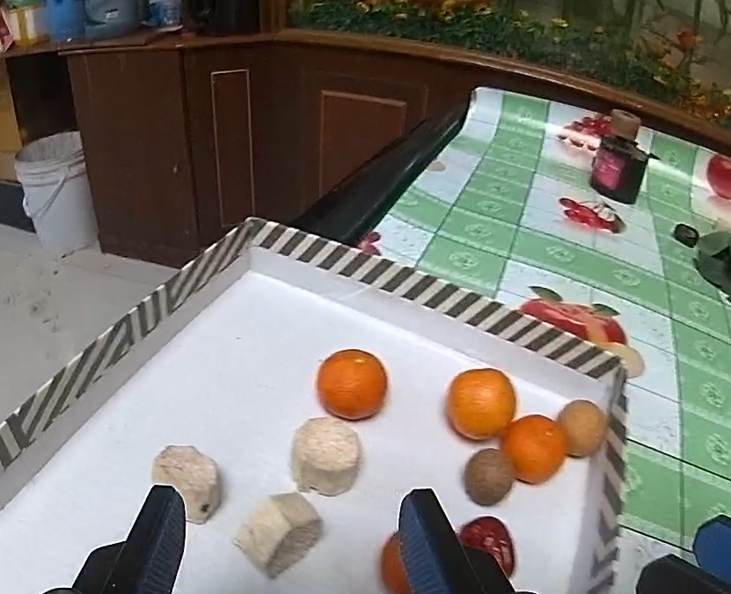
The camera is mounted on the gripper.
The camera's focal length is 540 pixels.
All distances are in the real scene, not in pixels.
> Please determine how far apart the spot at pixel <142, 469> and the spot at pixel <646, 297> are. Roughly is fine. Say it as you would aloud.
three hundred seventy-one millimetres
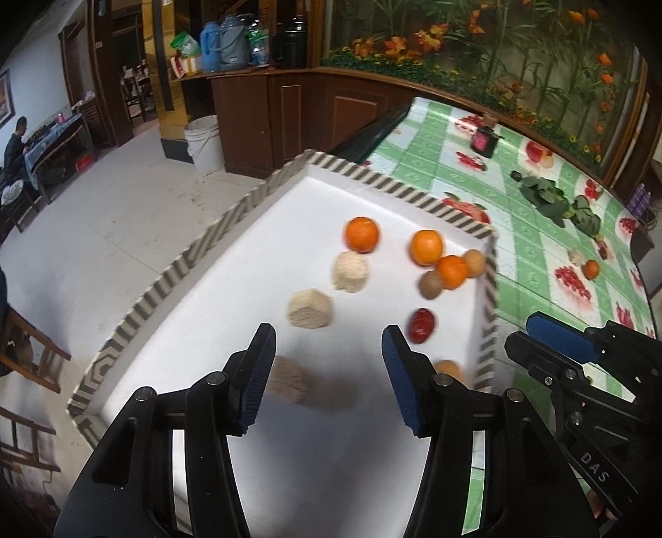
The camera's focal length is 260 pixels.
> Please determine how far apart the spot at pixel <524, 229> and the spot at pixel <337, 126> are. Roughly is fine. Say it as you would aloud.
one thousand two hundred sixty-nine millimetres
